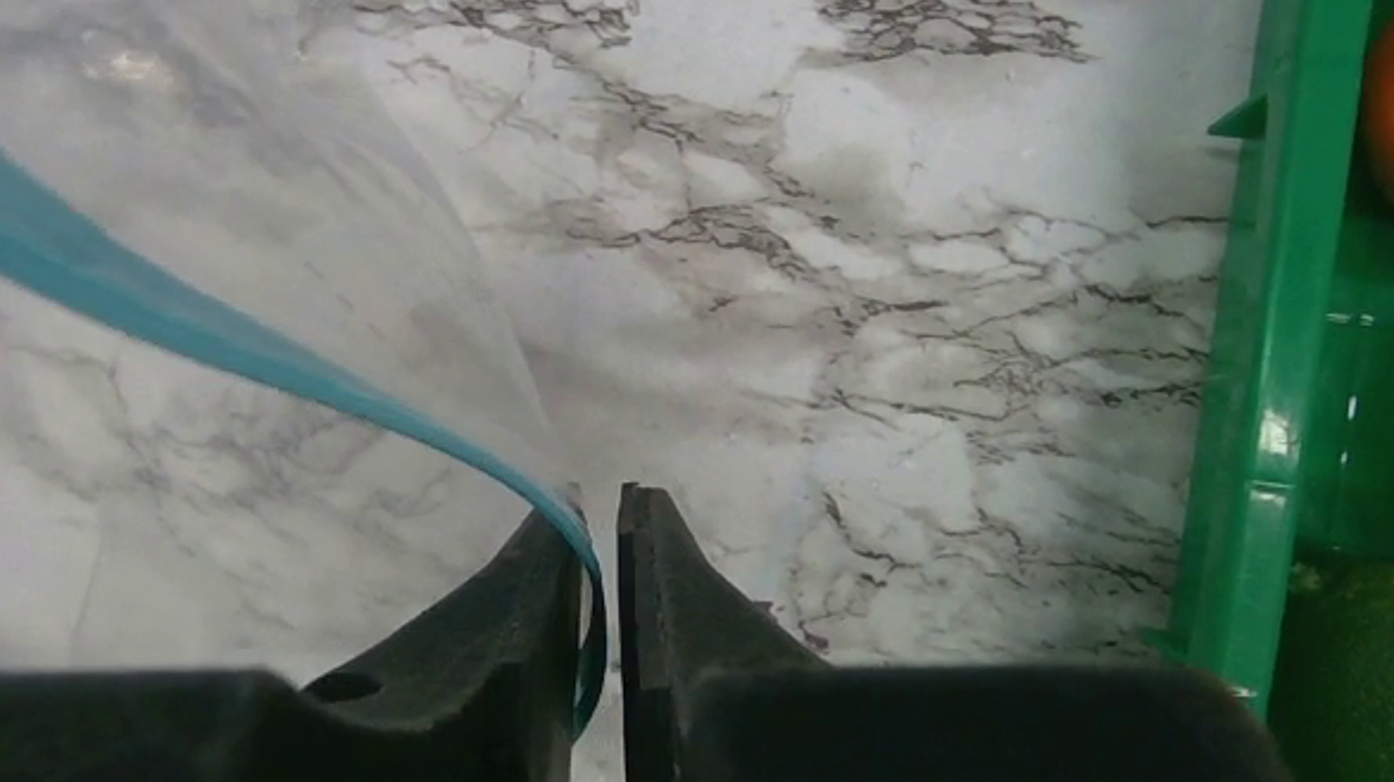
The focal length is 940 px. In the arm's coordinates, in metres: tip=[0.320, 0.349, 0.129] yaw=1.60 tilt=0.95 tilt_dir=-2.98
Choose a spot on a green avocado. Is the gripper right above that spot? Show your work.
Green avocado: at (1335, 704)
Spot straight below the gripper: (705, 486)
Error right in the image ~ 0.131 m
Error up in the image ~ -0.043 m
Image right, in the arm's axes = (cos(yaw), sin(yaw)) = (cos(1.60), sin(1.60)) = (-0.029, 1.000)
Image up, in the arm's axes = (-sin(yaw), cos(yaw)) = (-1.000, -0.029)
Move = error right * image right + error up * image up = 0.131 * (-0.029, 1.000) + (-0.043) * (-1.000, -0.029) = (0.039, 0.132) m
Goal = tip + move = (0.320, 0.349) + (0.039, 0.132) = (0.359, 0.481) m
Length of the move = sqrt(0.039**2 + 0.132**2) = 0.138 m
Lined up (within 0.02 m)? 0.138 >= 0.02, so no
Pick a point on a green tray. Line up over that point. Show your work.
Green tray: at (1297, 452)
Spot straight below the gripper: (705, 486)
Error right in the image ~ 0.121 m
Error up in the image ~ 0.007 m
Image right, in the arm's axes = (cos(yaw), sin(yaw)) = (cos(1.60), sin(1.60)) = (-0.029, 1.000)
Image up, in the arm's axes = (-sin(yaw), cos(yaw)) = (-1.000, -0.029)
Move = error right * image right + error up * image up = 0.121 * (-0.029, 1.000) + 0.007 * (-1.000, -0.029) = (-0.011, 0.121) m
Goal = tip + move = (0.320, 0.349) + (-0.011, 0.121) = (0.309, 0.470) m
Length of the move = sqrt((-0.011)**2 + 0.121**2) = 0.121 m
Already lined up (within 0.02 m)? 0.121 >= 0.02, so no
